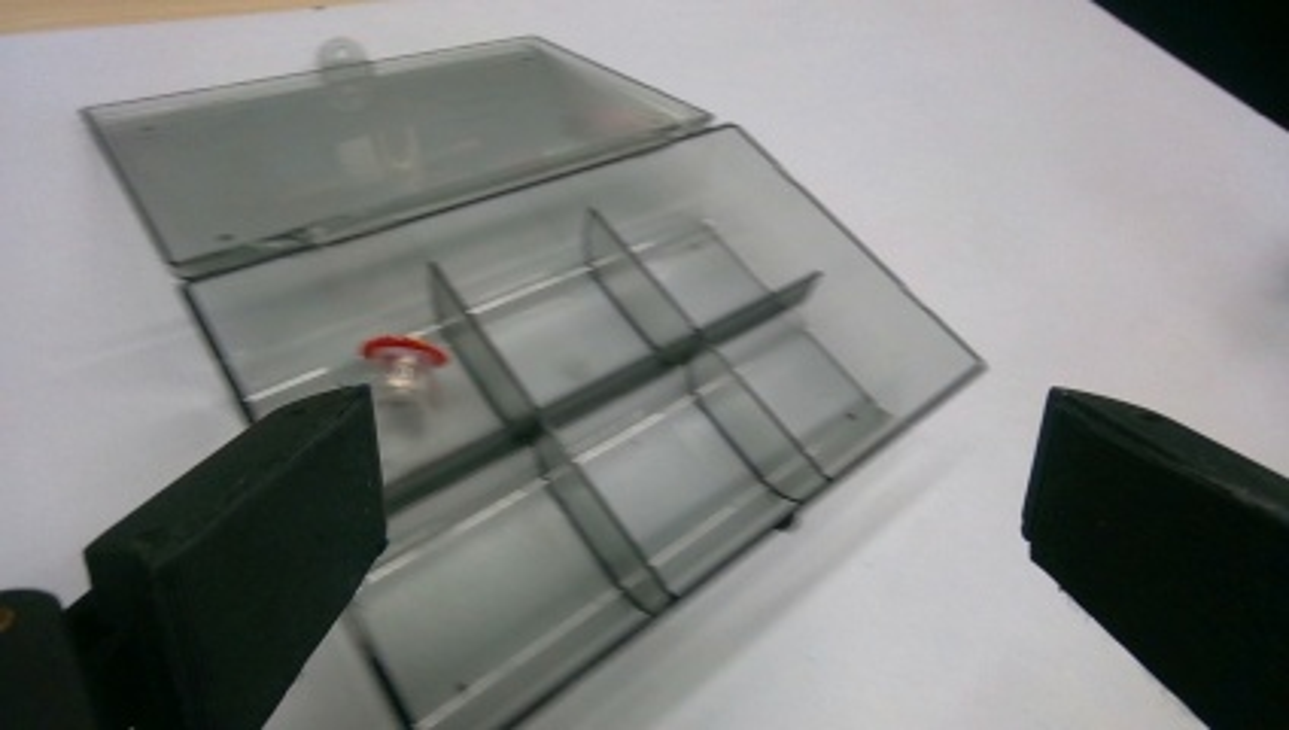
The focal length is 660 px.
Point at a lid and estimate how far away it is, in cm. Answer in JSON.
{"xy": [275, 165], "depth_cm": 21.5}
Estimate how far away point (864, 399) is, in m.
0.24
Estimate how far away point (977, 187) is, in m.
0.34
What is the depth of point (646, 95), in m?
0.26
